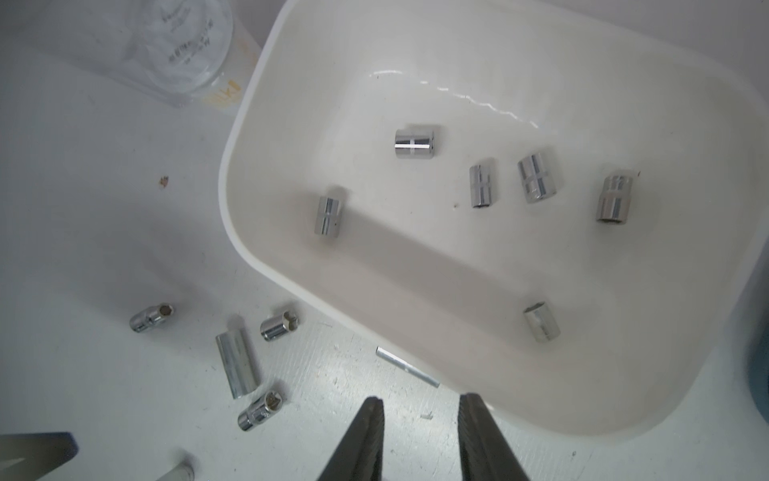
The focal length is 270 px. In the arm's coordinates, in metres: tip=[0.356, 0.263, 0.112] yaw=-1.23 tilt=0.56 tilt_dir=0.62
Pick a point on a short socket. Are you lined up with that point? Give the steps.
Short socket: at (618, 184)
Going straight down, the gripper lands at: (418, 368)
Error right in the picture ≈ 0.118 m
Error up in the picture ≈ 0.093 m
Picture right, in the arm's axes = (cos(yaw), sin(yaw)) = (cos(-1.23), sin(-1.23)) = (0.334, -0.942)
Picture up, in the arm's axes = (-sin(yaw), cos(yaw)) = (0.942, 0.334)
Move = error right × picture right + error up × picture up = 0.118 × (0.334, -0.942) + 0.093 × (0.942, 0.334) = (0.127, -0.080) m
Goal = tip + move = (0.356, 0.263) + (0.127, -0.080) = (0.483, 0.183) m
Length of the move = √(0.127² + (-0.080)²) = 0.150 m
Lined up (within 0.02 m)? 0.150 ≥ 0.02, so no
